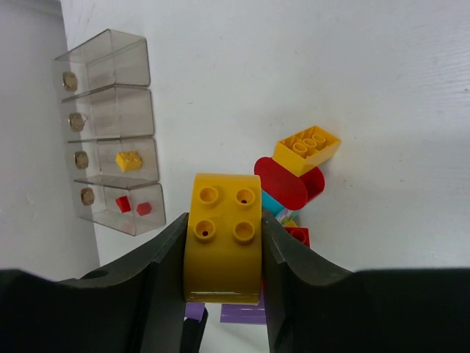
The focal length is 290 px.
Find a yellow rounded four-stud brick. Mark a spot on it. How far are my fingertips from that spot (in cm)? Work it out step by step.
Where the fingertips would meet: at (226, 216), depth ~ 14.9 cm
Yellow rounded four-stud brick: at (224, 238), depth ~ 12.0 cm
Forward = object depth - fingertip depth = 12.0 - 14.9 = -2.9 cm
Right of the fingertips ~ 0.0 cm
Down from the fingertips ~ 0.6 cm
Distance = sqrt(forward**2 + right**2 + down**2) = sqrt((-2.9)**2 + 0.0**2 + 0.6**2) = 3.0 cm
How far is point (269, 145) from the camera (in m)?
0.337
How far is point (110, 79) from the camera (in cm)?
54.5
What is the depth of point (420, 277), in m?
0.033
